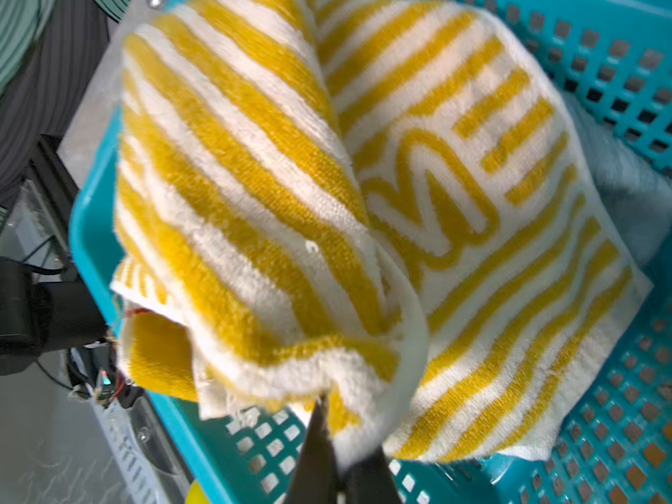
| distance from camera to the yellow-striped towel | 10.1 cm |
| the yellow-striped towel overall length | 24.2 cm |
